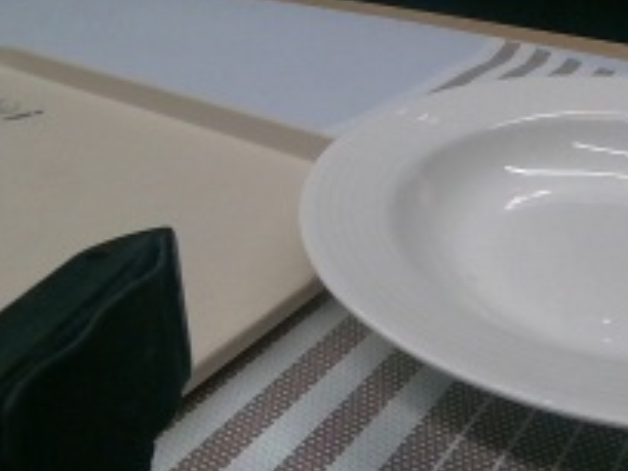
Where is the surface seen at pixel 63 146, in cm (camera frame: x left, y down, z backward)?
(12.2, -4.5, -36.0)

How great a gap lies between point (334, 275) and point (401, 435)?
0.153 ft

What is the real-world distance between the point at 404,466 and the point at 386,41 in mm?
374

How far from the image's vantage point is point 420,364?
20.1 cm

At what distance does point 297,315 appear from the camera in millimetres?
229

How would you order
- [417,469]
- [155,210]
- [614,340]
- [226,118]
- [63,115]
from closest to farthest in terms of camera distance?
1. [417,469]
2. [614,340]
3. [155,210]
4. [226,118]
5. [63,115]

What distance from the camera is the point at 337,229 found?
0.208 metres

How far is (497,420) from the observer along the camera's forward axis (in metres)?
0.178

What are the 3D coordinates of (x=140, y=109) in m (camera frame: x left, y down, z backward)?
(0.094, -0.071, -0.393)

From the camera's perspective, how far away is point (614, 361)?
0.505 ft

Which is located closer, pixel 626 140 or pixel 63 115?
pixel 626 140

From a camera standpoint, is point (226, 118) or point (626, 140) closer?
point (626, 140)

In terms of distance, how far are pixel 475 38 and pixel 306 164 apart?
23.2cm

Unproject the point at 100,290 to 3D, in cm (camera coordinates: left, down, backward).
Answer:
(2.2, 0.6, -7.8)

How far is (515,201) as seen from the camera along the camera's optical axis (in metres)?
0.260

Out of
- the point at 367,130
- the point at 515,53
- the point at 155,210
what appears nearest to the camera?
the point at 367,130

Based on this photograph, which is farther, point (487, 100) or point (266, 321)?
point (487, 100)

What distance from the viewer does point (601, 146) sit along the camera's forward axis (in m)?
0.269

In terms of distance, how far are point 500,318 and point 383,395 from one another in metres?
0.043

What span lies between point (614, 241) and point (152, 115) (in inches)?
10.12

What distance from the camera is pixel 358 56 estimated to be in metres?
0.456

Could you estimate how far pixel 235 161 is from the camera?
1.075ft

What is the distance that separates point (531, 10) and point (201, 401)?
159.7 cm
